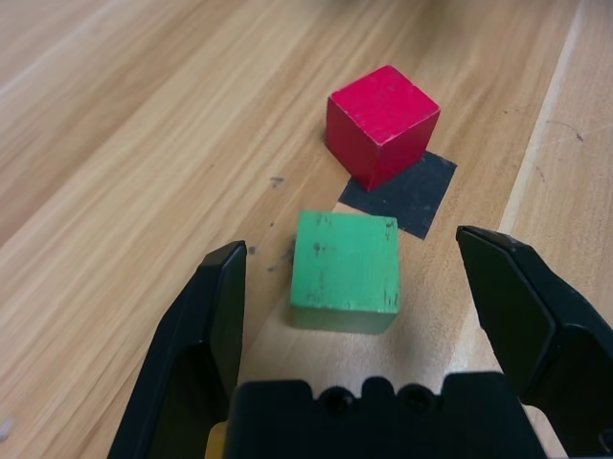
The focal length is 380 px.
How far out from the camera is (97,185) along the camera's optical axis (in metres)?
0.203

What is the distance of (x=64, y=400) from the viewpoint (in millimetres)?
157

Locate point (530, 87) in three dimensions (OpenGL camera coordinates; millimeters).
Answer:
(137, 89, -231)

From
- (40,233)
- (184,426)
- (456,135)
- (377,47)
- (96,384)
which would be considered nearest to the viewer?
(184,426)

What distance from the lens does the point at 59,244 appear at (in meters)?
0.188

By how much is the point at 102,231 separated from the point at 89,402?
8.0 cm

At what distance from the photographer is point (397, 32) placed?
254mm

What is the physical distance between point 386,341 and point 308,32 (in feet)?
0.675

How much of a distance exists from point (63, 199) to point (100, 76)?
9.0 cm

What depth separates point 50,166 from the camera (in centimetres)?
20.8

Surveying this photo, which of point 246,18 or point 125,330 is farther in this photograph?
point 246,18

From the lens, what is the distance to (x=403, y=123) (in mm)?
174

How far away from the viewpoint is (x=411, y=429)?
5.4cm

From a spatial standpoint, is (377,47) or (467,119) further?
(377,47)

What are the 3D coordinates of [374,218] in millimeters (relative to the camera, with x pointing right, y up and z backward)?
(27, 5, -151)

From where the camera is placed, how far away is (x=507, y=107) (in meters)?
0.224

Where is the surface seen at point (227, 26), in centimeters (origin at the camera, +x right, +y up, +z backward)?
(-5.5, 14.1, -25.8)

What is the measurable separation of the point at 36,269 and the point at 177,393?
0.155 meters

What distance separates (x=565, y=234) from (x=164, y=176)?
212mm

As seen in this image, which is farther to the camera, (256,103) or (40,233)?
(256,103)

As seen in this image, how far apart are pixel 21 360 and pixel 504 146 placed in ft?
0.863

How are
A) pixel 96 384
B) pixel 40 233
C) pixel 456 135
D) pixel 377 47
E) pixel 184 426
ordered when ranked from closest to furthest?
1. pixel 184 426
2. pixel 96 384
3. pixel 40 233
4. pixel 456 135
5. pixel 377 47

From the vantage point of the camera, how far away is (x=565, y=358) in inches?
2.95
